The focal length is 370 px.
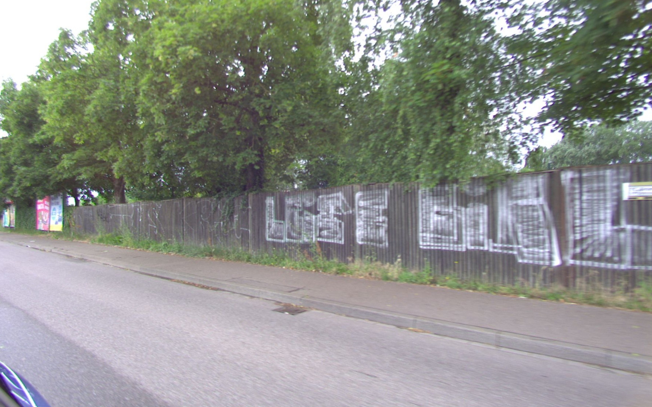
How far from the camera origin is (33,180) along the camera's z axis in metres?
19.7

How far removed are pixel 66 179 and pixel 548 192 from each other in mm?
20271

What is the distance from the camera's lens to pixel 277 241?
10.3 metres

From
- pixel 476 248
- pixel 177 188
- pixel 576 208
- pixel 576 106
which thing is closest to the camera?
pixel 576 208

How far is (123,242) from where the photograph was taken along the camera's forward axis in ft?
50.9

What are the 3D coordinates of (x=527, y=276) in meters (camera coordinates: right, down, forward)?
(3.44, 1.22, 6.35)

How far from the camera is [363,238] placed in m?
8.45

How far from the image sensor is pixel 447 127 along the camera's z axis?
6.22 metres

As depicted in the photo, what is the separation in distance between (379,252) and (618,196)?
4.25 metres

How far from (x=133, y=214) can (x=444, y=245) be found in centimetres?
1471

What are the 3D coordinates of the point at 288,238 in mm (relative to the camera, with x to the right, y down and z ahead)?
(-1038, 937, 9978)

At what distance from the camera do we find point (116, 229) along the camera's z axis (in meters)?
17.8

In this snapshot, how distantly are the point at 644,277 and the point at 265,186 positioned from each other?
34.7ft

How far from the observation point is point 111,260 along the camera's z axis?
11.2 m

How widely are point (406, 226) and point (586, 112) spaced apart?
16.8ft

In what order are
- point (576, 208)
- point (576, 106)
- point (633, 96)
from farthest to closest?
1. point (576, 106)
2. point (633, 96)
3. point (576, 208)

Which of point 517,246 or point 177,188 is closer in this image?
point 517,246

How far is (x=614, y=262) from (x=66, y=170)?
20959 mm

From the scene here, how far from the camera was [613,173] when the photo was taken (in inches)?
221

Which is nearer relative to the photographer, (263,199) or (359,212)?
(359,212)

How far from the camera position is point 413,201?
763 centimetres

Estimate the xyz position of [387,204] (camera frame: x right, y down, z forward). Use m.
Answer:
(1.33, 0.02, 8.04)

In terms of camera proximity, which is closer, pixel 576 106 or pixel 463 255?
pixel 463 255
